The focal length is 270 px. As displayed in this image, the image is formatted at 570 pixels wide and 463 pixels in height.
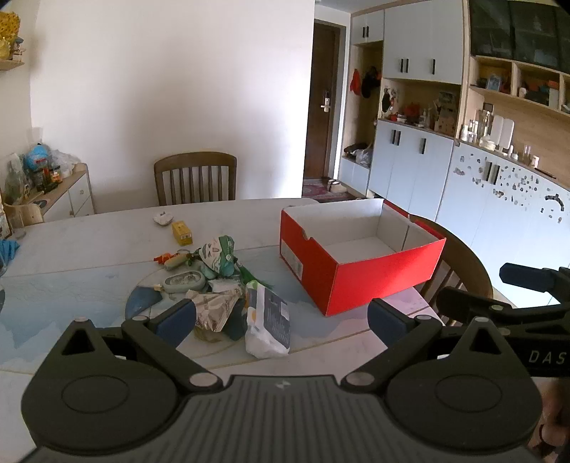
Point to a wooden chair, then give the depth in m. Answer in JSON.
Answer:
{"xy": [195, 177], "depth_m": 1.405}

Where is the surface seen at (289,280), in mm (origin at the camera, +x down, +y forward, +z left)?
(83, 513, -13)

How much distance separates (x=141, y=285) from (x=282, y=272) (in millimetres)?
283

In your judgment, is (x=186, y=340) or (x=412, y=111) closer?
(x=186, y=340)

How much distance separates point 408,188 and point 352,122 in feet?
4.283

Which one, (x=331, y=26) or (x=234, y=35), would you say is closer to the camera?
(x=234, y=35)

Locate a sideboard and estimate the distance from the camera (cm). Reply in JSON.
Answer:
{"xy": [67, 196], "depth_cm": 88.7}

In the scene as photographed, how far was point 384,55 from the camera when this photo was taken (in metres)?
2.105

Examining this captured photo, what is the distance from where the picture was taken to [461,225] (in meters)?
1.768

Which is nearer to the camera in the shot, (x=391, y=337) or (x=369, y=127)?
(x=391, y=337)

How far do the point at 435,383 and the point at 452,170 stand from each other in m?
2.234

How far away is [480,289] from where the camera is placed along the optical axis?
504 mm

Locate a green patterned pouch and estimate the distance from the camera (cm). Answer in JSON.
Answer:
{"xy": [217, 255], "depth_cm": 46.9}

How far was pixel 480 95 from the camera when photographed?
1.527 m

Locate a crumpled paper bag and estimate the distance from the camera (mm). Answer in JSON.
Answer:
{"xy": [213, 308], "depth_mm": 382}

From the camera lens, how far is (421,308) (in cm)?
45.0

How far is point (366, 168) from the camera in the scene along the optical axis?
284.2 cm

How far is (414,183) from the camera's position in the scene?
2205 millimetres

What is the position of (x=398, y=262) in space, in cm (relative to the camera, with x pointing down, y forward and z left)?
(4.4, 43.1, -20.1)

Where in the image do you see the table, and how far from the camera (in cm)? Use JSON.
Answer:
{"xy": [89, 256], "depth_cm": 52.1}

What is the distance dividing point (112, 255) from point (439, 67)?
8.130ft

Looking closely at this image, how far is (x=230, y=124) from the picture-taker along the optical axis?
1344 mm

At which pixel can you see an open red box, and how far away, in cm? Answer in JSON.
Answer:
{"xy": [360, 281], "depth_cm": 41.3}
